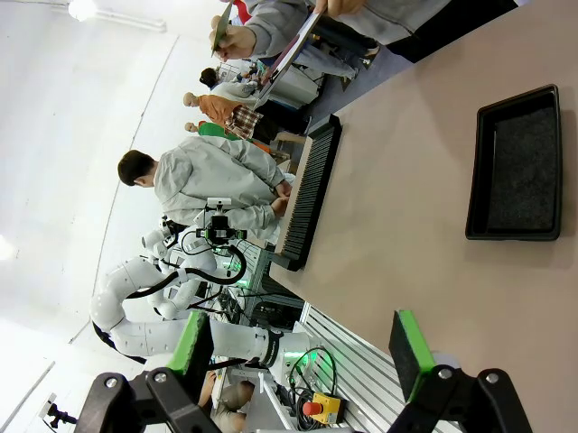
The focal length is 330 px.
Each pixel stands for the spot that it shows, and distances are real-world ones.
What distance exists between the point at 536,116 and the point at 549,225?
14.5cm

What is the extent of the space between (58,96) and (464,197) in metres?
5.692

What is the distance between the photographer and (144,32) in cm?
441.4

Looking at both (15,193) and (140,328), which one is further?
(15,193)

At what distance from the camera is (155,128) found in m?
4.701

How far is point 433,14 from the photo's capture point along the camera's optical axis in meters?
0.598

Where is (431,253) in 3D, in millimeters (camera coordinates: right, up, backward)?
(217, -45, -467)

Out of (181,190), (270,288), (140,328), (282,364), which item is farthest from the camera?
(270,288)

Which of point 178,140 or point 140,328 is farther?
point 178,140

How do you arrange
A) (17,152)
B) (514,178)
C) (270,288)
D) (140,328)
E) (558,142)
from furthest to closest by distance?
(17,152), (270,288), (140,328), (514,178), (558,142)

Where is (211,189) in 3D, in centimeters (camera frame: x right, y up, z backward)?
(-40.6, 17.6, -164.5)

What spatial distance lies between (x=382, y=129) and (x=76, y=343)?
4814mm

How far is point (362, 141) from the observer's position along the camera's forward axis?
797 millimetres

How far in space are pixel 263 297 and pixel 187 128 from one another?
364.0cm

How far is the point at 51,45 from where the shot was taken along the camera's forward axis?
3.770 metres

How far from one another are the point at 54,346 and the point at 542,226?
4863 mm

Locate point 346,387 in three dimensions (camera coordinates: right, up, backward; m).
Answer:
(0.153, -0.447, -0.802)

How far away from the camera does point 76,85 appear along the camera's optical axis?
4.082 meters

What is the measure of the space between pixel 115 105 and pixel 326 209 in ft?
16.076

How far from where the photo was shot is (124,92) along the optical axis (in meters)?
4.438

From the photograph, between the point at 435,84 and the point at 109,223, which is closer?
the point at 435,84

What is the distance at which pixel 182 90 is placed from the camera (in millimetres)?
4798

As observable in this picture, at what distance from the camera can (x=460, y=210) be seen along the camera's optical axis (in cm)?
42.9
